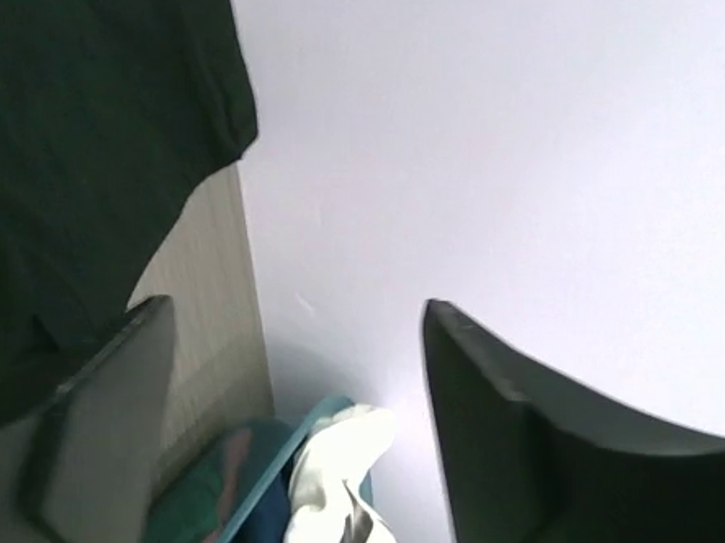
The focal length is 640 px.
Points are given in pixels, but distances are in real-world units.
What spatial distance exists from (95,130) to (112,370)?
23.8 centimetres

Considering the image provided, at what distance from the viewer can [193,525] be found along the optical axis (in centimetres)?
32.9

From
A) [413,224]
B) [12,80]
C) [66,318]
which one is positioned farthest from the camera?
[413,224]

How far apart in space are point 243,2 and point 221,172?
0.112m

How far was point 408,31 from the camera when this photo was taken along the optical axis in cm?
37.2

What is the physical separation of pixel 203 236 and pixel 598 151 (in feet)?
0.795

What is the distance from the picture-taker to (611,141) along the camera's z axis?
14.12 inches

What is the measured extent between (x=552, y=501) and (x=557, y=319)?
347 mm

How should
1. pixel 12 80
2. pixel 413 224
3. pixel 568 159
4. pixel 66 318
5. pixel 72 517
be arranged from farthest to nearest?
pixel 413 224, pixel 568 159, pixel 66 318, pixel 12 80, pixel 72 517

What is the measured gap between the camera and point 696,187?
0.353 meters

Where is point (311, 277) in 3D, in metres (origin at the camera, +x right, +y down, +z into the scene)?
(-0.037, 0.004, 0.462)

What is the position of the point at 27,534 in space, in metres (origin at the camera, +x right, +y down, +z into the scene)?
(-0.040, 0.031, 0.074)

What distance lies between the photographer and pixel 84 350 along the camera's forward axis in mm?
105

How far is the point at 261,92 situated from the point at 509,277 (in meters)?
0.201

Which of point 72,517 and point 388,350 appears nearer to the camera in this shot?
point 72,517

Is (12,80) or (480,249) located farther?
(480,249)

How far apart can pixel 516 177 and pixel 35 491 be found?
0.345 m

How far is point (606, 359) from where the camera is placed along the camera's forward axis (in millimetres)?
410

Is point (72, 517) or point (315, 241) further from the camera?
point (315, 241)

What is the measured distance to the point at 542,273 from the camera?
0.402m

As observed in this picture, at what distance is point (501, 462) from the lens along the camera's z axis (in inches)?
3.81

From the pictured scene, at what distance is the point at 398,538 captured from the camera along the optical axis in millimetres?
534

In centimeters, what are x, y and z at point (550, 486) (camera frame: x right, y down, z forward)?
(2.2, 2.5, 7.9)
